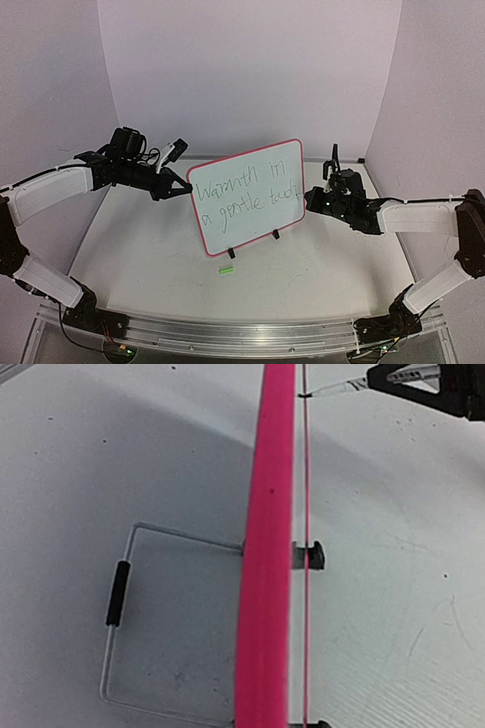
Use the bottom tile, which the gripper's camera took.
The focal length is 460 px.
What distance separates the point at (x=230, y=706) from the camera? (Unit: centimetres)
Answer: 32.1 centimetres.
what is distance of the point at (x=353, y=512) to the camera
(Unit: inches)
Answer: 17.9 inches.
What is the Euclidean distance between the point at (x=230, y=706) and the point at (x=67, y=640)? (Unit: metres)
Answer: 0.133 metres.
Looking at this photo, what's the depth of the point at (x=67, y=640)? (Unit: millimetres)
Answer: 324 millimetres.
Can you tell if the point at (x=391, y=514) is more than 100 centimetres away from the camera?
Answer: No.
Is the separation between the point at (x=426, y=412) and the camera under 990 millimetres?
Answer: Yes.
